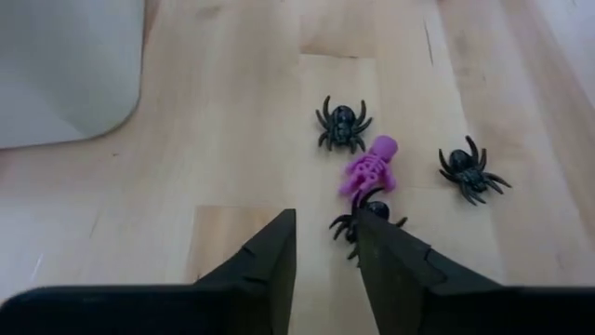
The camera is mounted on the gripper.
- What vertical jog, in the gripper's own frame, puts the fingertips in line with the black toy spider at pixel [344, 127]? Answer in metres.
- up 0.025 m
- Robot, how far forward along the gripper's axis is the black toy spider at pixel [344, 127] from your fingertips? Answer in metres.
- approximately 0.050 m
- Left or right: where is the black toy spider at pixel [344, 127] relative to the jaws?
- right
